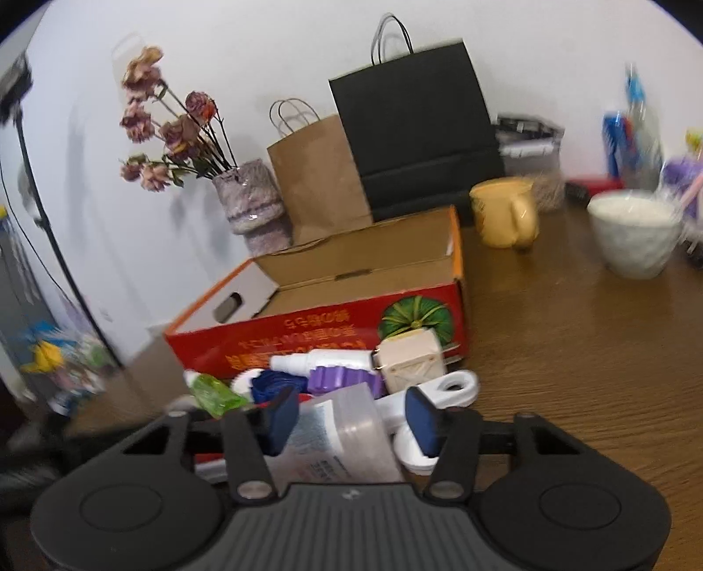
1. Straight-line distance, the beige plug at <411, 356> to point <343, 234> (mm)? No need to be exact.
approx. 293 mm
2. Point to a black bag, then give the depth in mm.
<418, 128>, 475 mm
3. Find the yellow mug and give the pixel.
<505, 215>
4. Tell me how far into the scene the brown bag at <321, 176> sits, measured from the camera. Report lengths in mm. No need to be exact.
approx. 619 mm
